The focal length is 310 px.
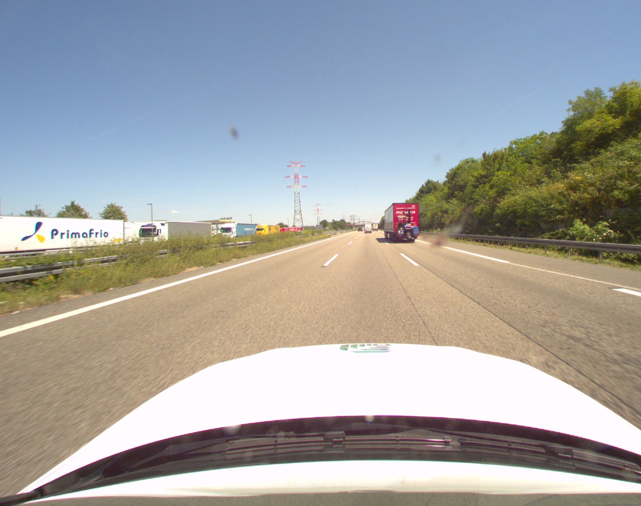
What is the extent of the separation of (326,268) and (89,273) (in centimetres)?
680

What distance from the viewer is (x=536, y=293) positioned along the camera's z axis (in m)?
6.59

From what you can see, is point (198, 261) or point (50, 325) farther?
point (198, 261)

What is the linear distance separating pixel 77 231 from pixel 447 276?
38.3 m

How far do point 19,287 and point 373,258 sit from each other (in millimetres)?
12125

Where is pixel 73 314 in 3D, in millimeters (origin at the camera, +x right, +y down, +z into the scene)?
(-4514, 1080, 6643)

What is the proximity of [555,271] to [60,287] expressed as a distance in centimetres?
1365

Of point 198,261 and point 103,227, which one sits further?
point 103,227

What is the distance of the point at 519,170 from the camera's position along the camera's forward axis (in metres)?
26.8

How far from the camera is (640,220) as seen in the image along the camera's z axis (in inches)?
491

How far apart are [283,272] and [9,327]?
21.8 ft

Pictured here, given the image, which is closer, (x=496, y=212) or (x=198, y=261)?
(x=198, y=261)

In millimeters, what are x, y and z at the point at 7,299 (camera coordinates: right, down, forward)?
(-6204, 863, 7349)

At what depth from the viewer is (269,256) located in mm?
18377

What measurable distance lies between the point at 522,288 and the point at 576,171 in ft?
54.3

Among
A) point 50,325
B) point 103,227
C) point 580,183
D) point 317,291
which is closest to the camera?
point 50,325

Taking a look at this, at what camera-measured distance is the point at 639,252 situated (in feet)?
30.9

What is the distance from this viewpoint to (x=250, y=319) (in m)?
5.66

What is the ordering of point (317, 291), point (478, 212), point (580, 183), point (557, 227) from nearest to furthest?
1. point (317, 291)
2. point (580, 183)
3. point (557, 227)
4. point (478, 212)

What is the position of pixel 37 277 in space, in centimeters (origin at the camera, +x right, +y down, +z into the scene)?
(-679, 53, 876)

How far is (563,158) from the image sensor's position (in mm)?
24113

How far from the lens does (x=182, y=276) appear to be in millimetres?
11380

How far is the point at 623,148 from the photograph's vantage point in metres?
16.3
